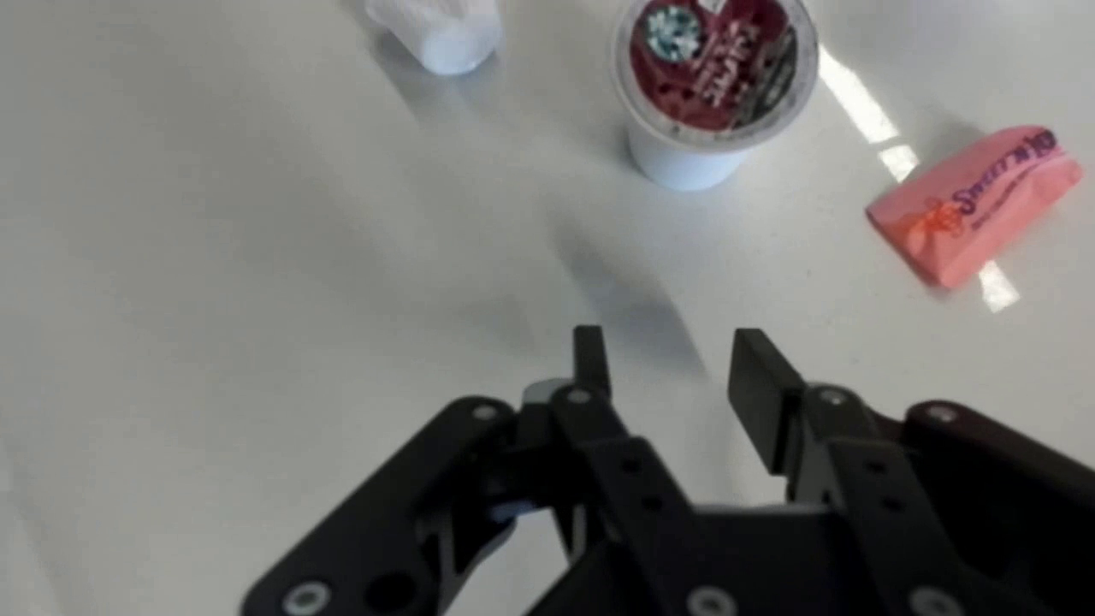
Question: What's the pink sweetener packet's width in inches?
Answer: 1.2 inches.

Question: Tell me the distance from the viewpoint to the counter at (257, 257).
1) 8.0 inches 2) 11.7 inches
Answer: 1) 8.0 inches

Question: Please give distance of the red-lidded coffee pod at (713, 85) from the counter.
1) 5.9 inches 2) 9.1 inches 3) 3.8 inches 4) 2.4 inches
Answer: 1) 5.9 inches

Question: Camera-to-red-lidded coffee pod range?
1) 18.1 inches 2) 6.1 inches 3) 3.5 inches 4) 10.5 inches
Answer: 2) 6.1 inches

